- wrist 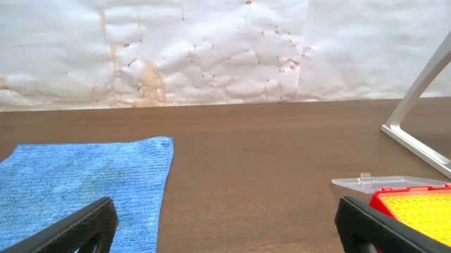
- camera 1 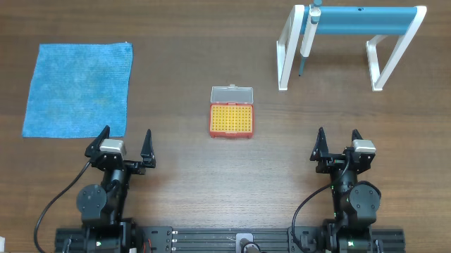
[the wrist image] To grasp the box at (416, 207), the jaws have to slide right.
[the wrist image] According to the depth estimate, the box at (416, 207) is 25 centimetres from the camera.
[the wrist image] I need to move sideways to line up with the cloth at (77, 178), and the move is 24 centimetres to the left.
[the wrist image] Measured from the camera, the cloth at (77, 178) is 36 centimetres away.
